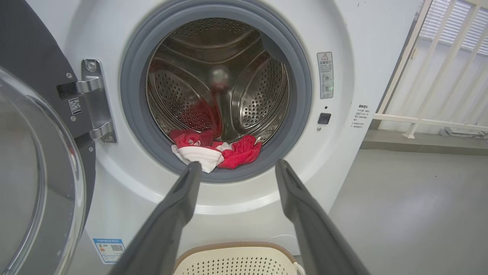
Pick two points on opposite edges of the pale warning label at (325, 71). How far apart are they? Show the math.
Physical span ≈ 7.7 cm
Endpoints: (324, 52), (328, 97)
Span in pixels = √((328 − 324)² + (97 − 52)²) = 45 px
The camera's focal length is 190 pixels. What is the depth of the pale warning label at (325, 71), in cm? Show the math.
Depth = focal length × physical span / span in pixels = 190 × 7.7 / 45 = 32.5 cm
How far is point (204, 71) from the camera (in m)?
0.617
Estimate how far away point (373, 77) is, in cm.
30.7
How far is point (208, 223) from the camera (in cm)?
41.7
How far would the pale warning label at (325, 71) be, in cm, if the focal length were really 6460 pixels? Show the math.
Depth = focal length × physical span / span in pixels = 6460 × 7.7 / 45 = 1105.4 cm
